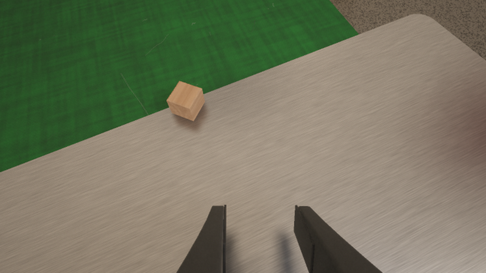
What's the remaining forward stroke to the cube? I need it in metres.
0.073 m in the pointing direction.

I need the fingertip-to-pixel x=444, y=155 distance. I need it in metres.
Looks like 0.142 m.

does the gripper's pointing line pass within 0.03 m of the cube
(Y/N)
N

